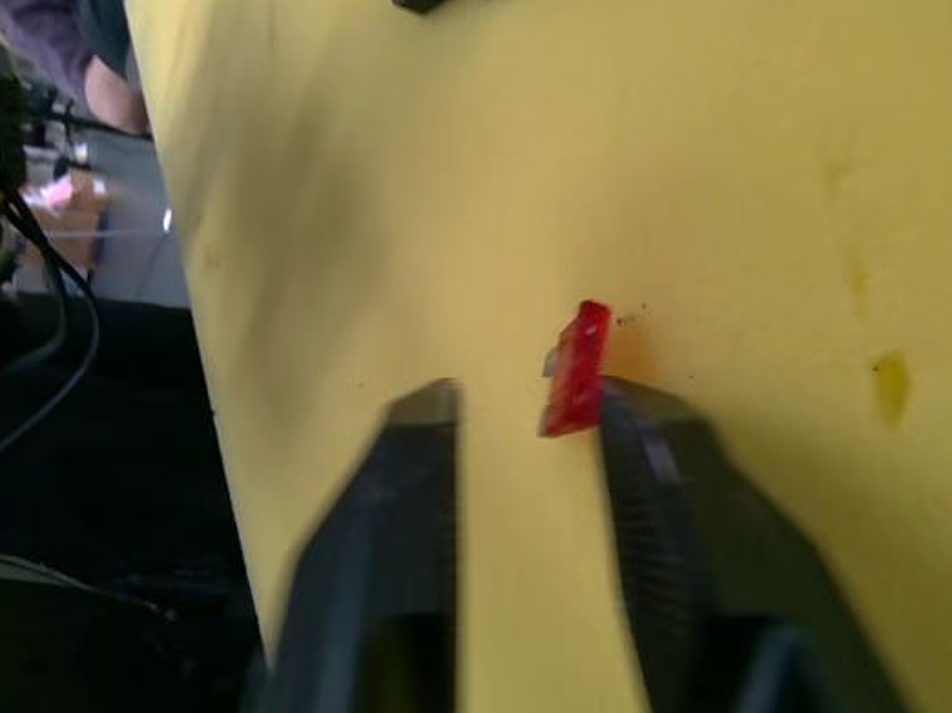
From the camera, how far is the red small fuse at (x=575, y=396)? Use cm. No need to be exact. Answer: 10
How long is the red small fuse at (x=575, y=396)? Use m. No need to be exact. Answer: 0.02
